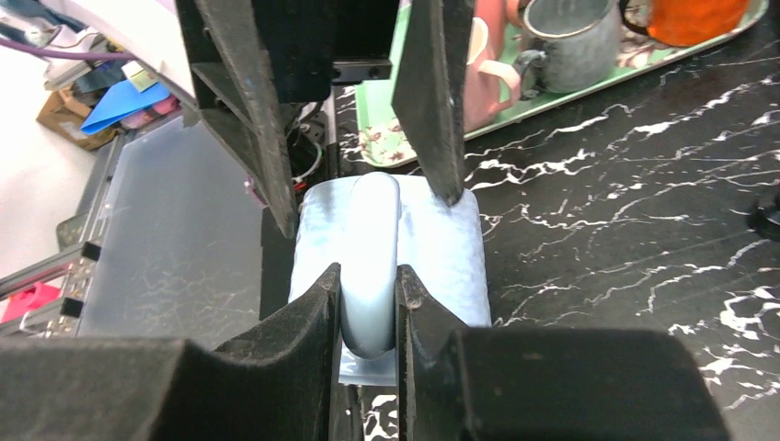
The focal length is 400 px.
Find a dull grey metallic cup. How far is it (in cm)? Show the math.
Pixel: (569, 43)
Edge pixels: (521, 49), (619, 49)
Size in the image = 619 - 521 = 98 px
Actual size ≈ 9.3 cm
Distance = focal length · actual size / size in the image = 400 · 9.3 / 98 = 38.0 cm
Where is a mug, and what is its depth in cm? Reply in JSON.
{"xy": [486, 71], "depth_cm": 37.9}
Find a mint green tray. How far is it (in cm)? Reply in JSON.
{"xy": [385, 149], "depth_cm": 52.1}
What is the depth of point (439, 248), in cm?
16.0
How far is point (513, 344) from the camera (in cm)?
3.3
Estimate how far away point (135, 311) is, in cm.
59.8
